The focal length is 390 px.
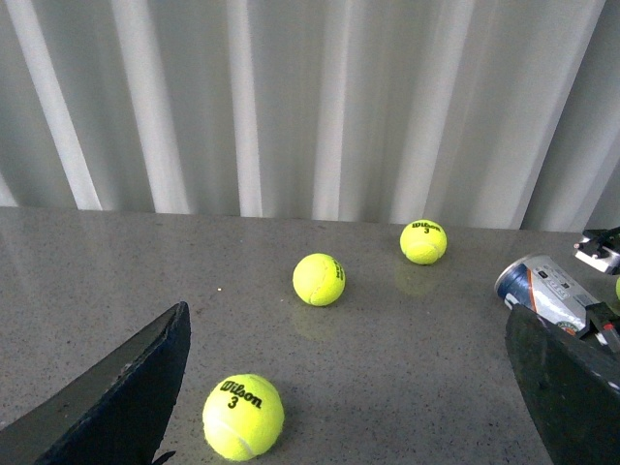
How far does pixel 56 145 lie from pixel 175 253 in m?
0.275

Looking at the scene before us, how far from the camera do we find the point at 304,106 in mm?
609

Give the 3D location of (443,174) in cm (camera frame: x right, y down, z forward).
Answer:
(22.9, -10.8, 66.1)

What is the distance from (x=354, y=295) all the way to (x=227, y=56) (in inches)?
15.34

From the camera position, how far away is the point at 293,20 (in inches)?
21.11

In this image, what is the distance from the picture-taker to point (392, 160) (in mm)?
659

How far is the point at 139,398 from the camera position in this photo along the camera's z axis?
0.247 feet

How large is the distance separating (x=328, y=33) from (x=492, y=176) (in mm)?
364

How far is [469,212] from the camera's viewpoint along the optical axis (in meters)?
0.718

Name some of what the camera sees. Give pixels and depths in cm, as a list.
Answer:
- fuzzy yellow ball [243,418]: 30.1 cm

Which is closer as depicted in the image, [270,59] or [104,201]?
[270,59]

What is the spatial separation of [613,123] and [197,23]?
64.8 cm

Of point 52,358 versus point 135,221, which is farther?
point 135,221

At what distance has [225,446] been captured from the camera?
29.9 cm

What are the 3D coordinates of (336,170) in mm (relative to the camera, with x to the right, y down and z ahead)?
(45, -114, 648)

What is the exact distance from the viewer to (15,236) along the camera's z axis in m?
0.604

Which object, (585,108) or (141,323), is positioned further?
(585,108)

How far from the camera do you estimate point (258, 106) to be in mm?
583
